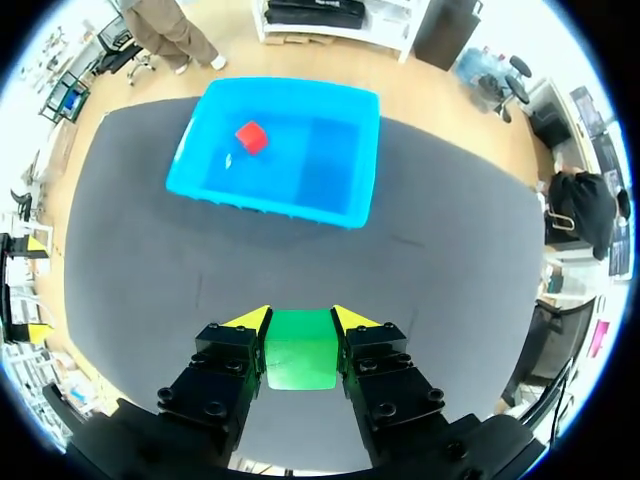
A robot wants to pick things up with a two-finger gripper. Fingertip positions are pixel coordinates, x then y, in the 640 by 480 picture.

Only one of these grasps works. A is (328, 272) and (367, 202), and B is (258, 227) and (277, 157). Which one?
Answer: B

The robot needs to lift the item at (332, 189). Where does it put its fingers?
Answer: [[193, 215], [226, 182]]

